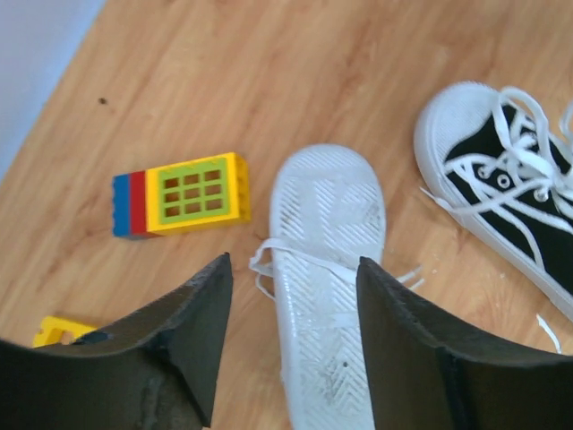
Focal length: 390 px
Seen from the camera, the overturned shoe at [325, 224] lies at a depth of 308 millimetres.
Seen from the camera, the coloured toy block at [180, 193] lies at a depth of 376 millimetres.
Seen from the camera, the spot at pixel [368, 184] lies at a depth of 328 millimetres.
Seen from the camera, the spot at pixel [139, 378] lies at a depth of 62 millimetres.
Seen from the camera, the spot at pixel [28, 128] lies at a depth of 490 millimetres.
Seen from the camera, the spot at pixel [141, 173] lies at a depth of 394 millimetres.
